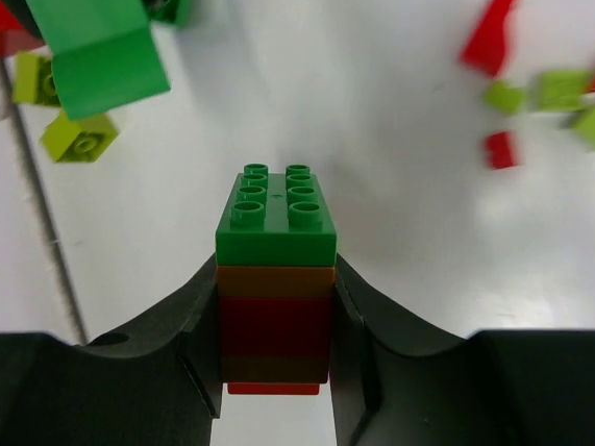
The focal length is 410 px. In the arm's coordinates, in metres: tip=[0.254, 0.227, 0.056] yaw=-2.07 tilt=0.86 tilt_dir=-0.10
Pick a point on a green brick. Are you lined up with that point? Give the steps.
Green brick: at (274, 232)
Spot straight below the gripper: (336, 229)
Offset right in the picture ≈ 0.017 m (as if seen from straight overhead; perspective puts the point's pixel left of the landing spot)
Offset up in the picture ≈ 0.016 m
Picture right, in the arm's axes = (cos(yaw), sin(yaw)) = (cos(-2.07), sin(-2.07)) = (-0.479, -0.878)
Picture up, in the arm's axes = (-sin(yaw), cos(yaw)) = (0.878, -0.479)
Move = offset right × picture right + offset up × picture up = 0.017 × (-0.479, -0.878) + 0.016 × (0.878, -0.479) = (0.006, -0.023) m
Goal = tip + move = (0.254, 0.227) + (0.006, -0.023) = (0.260, 0.204) m
Distance to move = √(0.006² + (-0.023)²) = 0.024 m
Lined up (within 0.02 m)? 0.024 ≥ 0.02, so no
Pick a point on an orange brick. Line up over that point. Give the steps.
Orange brick: at (238, 281)
Spot straight below the gripper: (336, 229)
Offset right in the picture ≈ 0.008 m (as if seen from straight overhead; perspective puts the point's pixel left of the landing spot)
Offset up in the picture ≈ 0.003 m
Picture right, in the arm's axes = (cos(yaw), sin(yaw)) = (cos(-2.07), sin(-2.07)) = (-0.479, -0.878)
Picture up, in the arm's axes = (-sin(yaw), cos(yaw)) = (0.878, -0.479)
Move = offset right × picture right + offset up × picture up = 0.008 × (-0.479, -0.878) + 0.003 × (0.878, -0.479) = (-0.001, -0.008) m
Goal = tip + move = (0.254, 0.227) + (-0.001, -0.008) = (0.253, 0.219) m
Distance to move = √((-0.001)² + (-0.008)²) = 0.008 m
Already lined up (within 0.02 m)? 0.008 < 0.02, so yes
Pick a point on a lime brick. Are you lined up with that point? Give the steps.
Lime brick: at (33, 81)
Spot straight below the gripper: (336, 229)
Offset right in the picture ≈ -0.184 m
Offset up in the picture ≈ 0.087 m
Picture right, in the arm's axes = (cos(yaw), sin(yaw)) = (cos(-2.07), sin(-2.07)) = (-0.479, -0.878)
Picture up, in the arm's axes = (-sin(yaw), cos(yaw)) = (0.878, -0.479)
Move = offset right × picture right + offset up × picture up = -0.184 × (-0.479, -0.878) + 0.087 × (0.878, -0.479) = (0.165, 0.120) m
Goal = tip + move = (0.254, 0.227) + (0.165, 0.120) = (0.419, 0.347) m
Distance to move = √(0.165² + 0.120²) = 0.204 m
Lined up (within 0.02 m)? 0.204 ≥ 0.02, so no
